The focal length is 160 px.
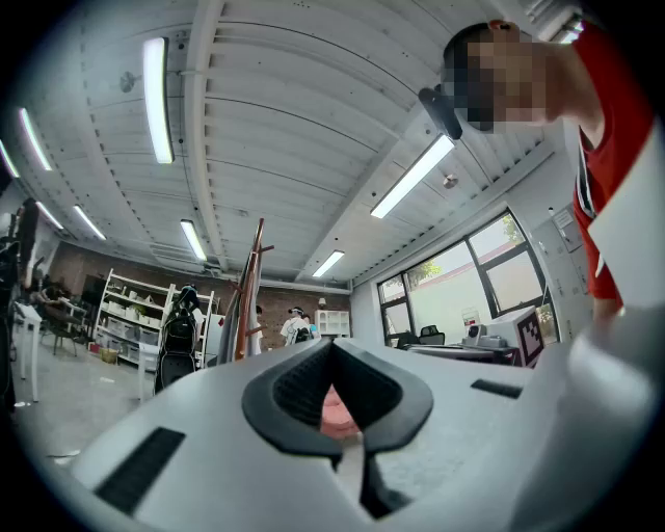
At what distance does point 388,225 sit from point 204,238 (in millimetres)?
3722

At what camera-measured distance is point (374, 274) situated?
4293 mm

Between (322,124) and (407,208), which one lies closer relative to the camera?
(322,124)

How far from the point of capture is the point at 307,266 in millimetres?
3704

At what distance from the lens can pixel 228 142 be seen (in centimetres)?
127.7

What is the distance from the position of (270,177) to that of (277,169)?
0.491ft

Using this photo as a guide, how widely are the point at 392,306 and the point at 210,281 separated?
5.044 meters

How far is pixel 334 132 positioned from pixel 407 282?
362.8 cm

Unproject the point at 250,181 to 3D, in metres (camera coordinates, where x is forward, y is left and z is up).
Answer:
(1.784, 1.081, 1.094)

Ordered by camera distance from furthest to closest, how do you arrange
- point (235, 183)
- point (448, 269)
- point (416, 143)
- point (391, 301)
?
point (391, 301) > point (448, 269) > point (235, 183) > point (416, 143)

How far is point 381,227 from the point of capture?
281.7 cm

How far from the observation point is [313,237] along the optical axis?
9.888 ft

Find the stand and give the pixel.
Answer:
(253, 290)

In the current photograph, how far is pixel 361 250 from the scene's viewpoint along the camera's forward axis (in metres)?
3.569

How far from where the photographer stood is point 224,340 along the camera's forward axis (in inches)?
22.39

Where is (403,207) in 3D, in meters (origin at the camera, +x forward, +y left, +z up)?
(2.377, -1.158, 0.944)

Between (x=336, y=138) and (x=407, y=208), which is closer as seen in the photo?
(x=336, y=138)

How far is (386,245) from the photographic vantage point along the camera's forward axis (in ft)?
11.167
